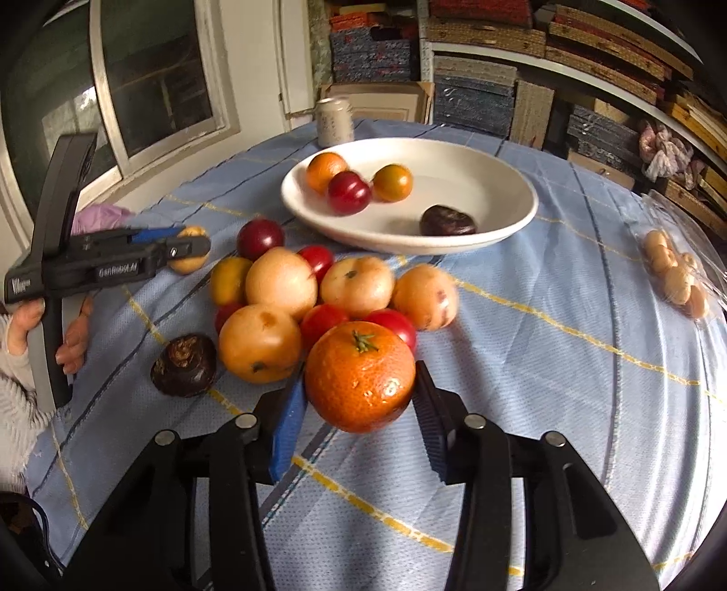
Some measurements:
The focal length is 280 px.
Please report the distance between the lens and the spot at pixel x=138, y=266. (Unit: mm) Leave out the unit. 132
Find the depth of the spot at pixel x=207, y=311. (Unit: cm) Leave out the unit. 19.0
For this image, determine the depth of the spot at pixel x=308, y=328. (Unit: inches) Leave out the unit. 5.7
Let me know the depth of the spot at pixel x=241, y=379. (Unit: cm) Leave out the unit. 15.1
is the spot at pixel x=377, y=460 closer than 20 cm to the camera yes
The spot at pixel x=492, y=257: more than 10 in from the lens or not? no
